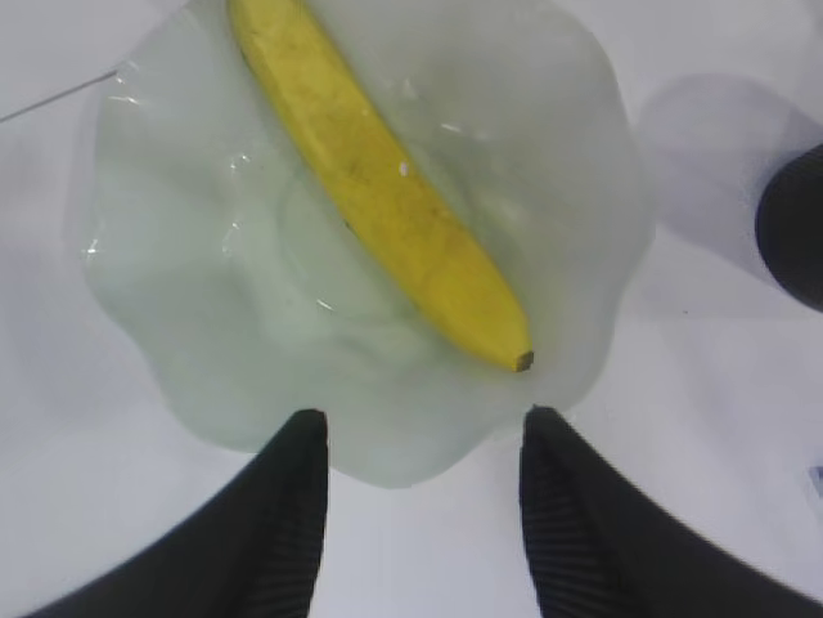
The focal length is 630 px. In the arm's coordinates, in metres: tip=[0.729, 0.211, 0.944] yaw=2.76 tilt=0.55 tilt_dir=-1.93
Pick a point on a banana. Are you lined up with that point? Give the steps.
Banana: pixel (387, 207)
Where the gripper would land: (424, 429)
Offset right in the picture: about -0.016 m
Offset up in the picture: about 0.090 m
Picture right, in the arm's axes = (cos(yaw), sin(yaw)) = (cos(2.76), sin(2.76)) = (-0.928, 0.372)
Picture up, in the arm's axes = (-sin(yaw), cos(yaw)) = (-0.372, -0.928)
Move = offset right * picture right + offset up * picture up = -0.016 * (-0.928, 0.372) + 0.090 * (-0.372, -0.928) = (-0.019, -0.089) m
New position = tip + move = (0.729, 0.211) + (-0.019, -0.089) = (0.710, 0.122) m
Distance to move = sqrt((-0.019)^2 + (-0.089)^2) = 0.091 m
Lined up (within 0.02 m)? 0.091 >= 0.02, so no
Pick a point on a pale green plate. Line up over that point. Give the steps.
Pale green plate: pixel (233, 323)
Where the gripper would land: (424, 429)
Offset right in the picture: about -0.083 m
Offset up in the picture: about 0.044 m
Picture right, in the arm's axes = (cos(yaw), sin(yaw)) = (cos(2.76), sin(2.76)) = (-0.928, 0.372)
Picture up, in the arm's axes = (-sin(yaw), cos(yaw)) = (-0.372, -0.928)
Move = offset right * picture right + offset up * picture up = -0.083 * (-0.928, 0.372) + 0.044 * (-0.372, -0.928) = (0.061, -0.072) m
New position = tip + move = (0.729, 0.211) + (0.061, -0.072) = (0.790, 0.139) m
Distance to move = sqrt(0.061^2 + (-0.072)^2) = 0.094 m
Lined up before moving (within 0.02 m)? 0.094 >= 0.02, so no
